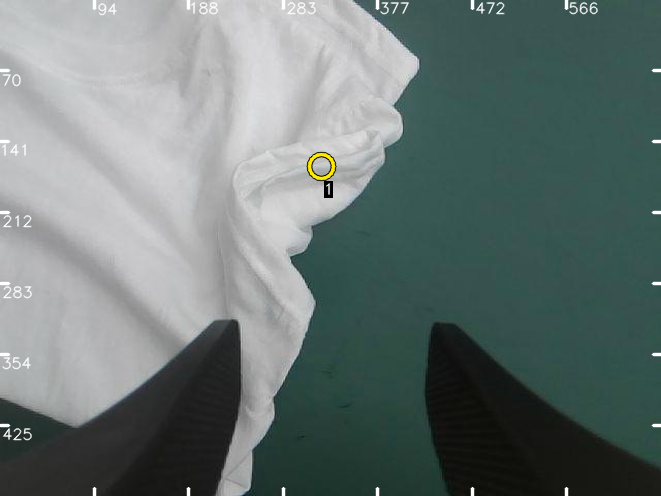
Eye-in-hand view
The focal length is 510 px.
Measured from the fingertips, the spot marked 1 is 0.16 m away.
